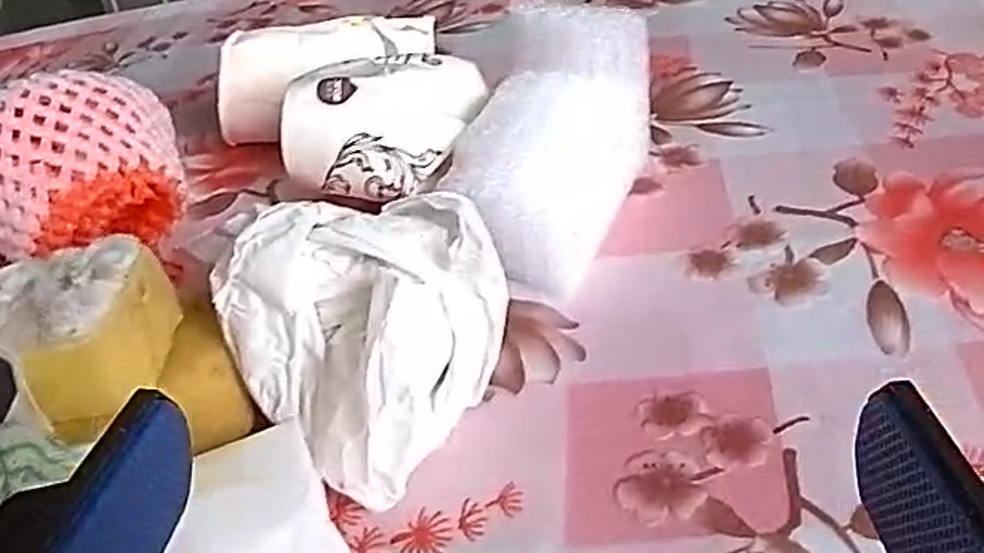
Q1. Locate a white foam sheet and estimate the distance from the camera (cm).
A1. 564,128, 30.6 cm

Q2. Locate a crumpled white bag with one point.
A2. 370,321

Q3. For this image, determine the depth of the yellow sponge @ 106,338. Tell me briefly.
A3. Approximately 20.9 cm.

